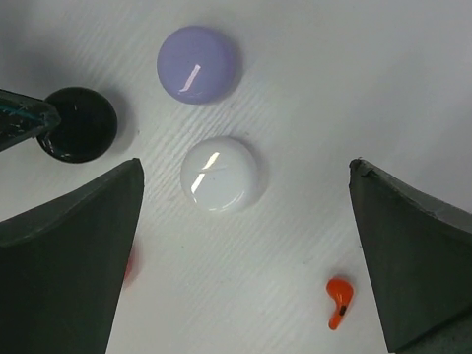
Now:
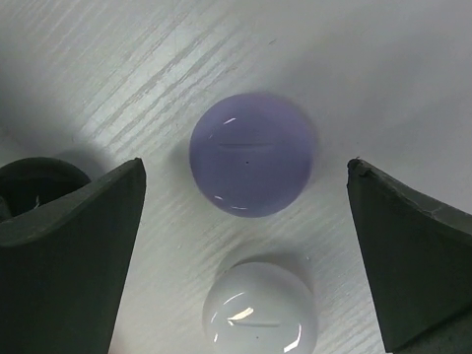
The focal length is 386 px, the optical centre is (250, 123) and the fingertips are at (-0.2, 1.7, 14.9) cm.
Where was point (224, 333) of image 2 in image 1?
[195, 183]
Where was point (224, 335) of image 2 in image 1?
[196, 186]
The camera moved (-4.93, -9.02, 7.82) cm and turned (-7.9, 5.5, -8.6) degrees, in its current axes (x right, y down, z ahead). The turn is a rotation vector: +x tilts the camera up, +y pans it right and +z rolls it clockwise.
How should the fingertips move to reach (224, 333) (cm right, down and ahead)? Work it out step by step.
In image 1: (195, 183)
Lens distortion: small
With the camera's turn undone = (195, 183) rotated by (7.9, -5.5, 8.6) degrees = (153, 118)
Parallax in y = 118 - 333 = -215 px
Pixels from centre = 118 - 123 = -5 px
Depth = (focal length * move down - pixels from centre * move ahead) / parallax = (386 * (-9.02) - (-5) * 7.82) / (-215) = (-3481.72 - (-39.1)) / (-215) = -3442.62 / (-215) = 16.0 cm
Right of the camera = (x - centre x) * depth / focal length = (224 - 250) * 16.0 / 386 = -1.1 cm
Down from the camera = (y - centre y) * depth / focal length = (333 - 123) * 16.0 / 386 = 8.7 cm
Offset = (right, down, depth) - fingertips = (-1.1, 8.7, 16.0) - (-0.2, 1.7, 14.9) = (-0.9, 7.0, 1.1) cm
Between the fingers? no
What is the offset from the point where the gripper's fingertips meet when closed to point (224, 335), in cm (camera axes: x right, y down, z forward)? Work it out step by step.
In image 1: (196, 186)
Lens distortion: small
With the camera's turn undone = (196, 186) rotated by (7.9, -5.5, 8.6) degrees = (154, 121)
Parallax in y = 121 - 335 = -214 px
Pixels from centre = 121 - 123 = -2 px
Depth = (focal length * move down - pixels from centre * move ahead) / parallax = (386 * (-9.02) - (-2) * 7.82) / (-214) = (-3481.72 - (-15.64)) / (-214) = -3466.08 / (-214) = 16.2 cm
Right of the camera = (x - centre x) * depth / focal length = (224 - 250) * 16.2 / 386 = -1.1 cm
Down from the camera = (y - centre y) * depth / focal length = (335 - 123) * 16.2 / 386 = 8.9 cm
Offset = (right, down, depth) - fingertips = (-1.1, 8.9, 16.2) - (-0.2, 1.7, 14.9) = (-0.9, 7.2, 1.3) cm
Between the fingers? no
